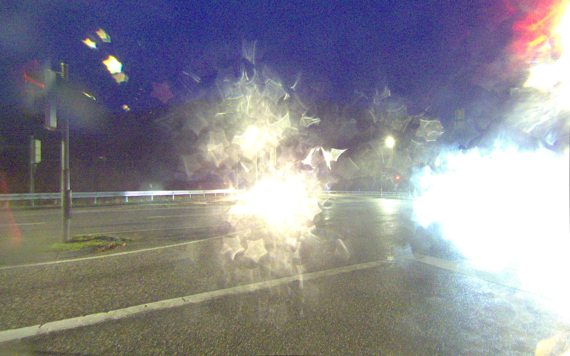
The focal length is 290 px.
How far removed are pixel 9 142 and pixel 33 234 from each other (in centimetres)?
5838

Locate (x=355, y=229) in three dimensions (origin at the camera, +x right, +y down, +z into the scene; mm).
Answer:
(2006, 1391, 8612)

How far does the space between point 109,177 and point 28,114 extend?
21.5 meters

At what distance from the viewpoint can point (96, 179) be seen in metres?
23.7

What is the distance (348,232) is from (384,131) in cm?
2868

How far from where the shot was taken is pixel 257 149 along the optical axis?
19840 mm

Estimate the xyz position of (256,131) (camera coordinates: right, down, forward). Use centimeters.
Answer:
(-207, -315, 1971)

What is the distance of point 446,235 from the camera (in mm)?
7784

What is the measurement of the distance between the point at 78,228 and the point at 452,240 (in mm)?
9871

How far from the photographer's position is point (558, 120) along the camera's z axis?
617 inches

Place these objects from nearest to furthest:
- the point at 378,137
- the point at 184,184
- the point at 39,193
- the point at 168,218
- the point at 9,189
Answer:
the point at 168,218, the point at 39,193, the point at 9,189, the point at 184,184, the point at 378,137

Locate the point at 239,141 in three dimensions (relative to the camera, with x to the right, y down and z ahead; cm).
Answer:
(-315, -244, 1939)

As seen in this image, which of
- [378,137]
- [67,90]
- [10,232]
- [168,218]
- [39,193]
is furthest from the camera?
[378,137]

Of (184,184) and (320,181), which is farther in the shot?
(184,184)

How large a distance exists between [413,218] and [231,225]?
665cm

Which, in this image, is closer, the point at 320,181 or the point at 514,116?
the point at 514,116

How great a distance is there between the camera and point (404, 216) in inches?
468

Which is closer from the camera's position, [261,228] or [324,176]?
[261,228]

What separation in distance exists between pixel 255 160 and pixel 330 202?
340 inches

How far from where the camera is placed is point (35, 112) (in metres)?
5.72

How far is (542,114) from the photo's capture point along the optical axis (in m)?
16.1

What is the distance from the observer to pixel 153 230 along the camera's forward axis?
26.0ft

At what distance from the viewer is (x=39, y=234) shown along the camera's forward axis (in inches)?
257
